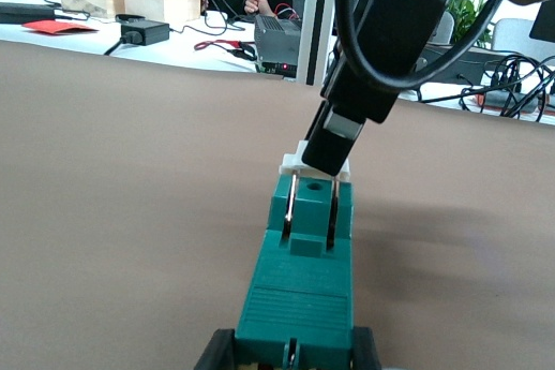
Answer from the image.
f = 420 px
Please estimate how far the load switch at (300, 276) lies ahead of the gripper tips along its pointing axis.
approximately 11 mm

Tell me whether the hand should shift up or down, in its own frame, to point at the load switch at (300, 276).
up

